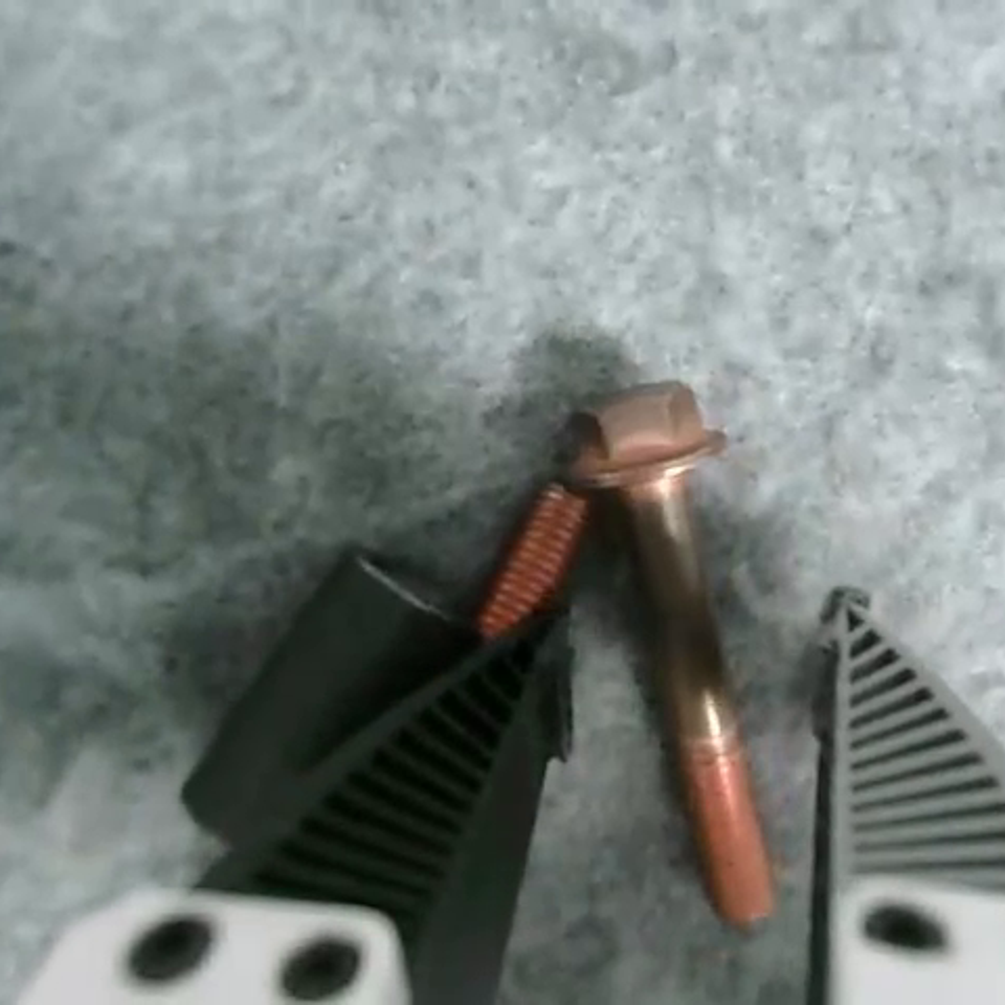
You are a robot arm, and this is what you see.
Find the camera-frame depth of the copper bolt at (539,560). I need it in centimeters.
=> 11.7
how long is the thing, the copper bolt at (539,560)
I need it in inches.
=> 0.8
